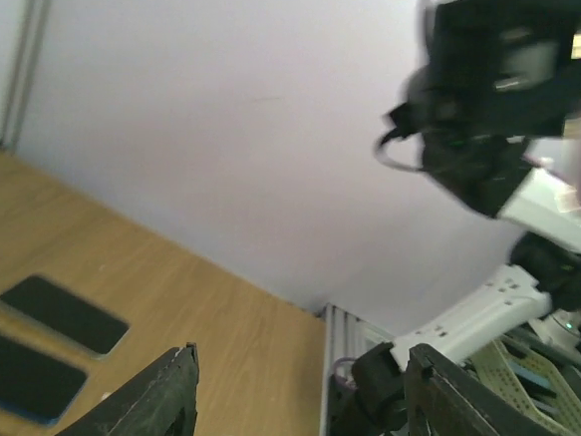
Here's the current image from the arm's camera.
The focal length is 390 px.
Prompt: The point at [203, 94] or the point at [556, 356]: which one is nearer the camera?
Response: point at [203, 94]

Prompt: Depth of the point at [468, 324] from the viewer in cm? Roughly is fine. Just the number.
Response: 47

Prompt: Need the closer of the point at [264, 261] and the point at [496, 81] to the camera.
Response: point at [496, 81]

